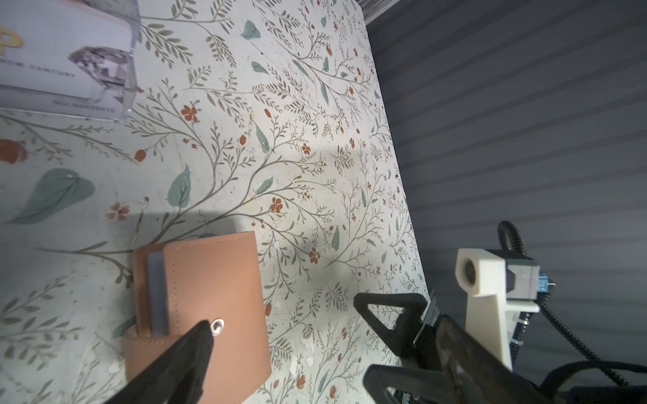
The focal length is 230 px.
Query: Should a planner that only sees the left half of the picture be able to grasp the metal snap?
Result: yes
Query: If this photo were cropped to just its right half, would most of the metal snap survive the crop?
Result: no
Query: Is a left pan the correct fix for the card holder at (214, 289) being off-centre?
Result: yes
